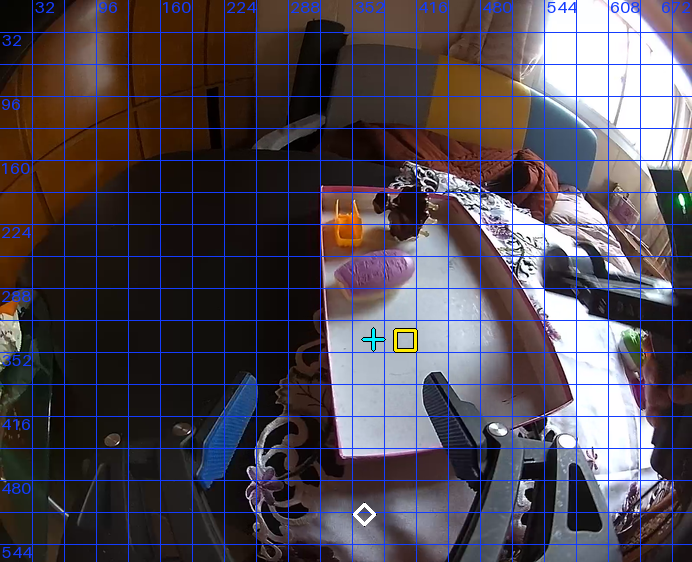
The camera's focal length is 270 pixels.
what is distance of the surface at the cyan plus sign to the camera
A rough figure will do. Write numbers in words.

Twenty centimetres.

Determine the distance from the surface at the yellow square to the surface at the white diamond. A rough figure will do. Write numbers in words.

Thirteen centimetres.

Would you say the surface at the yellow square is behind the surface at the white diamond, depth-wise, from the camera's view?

Yep.

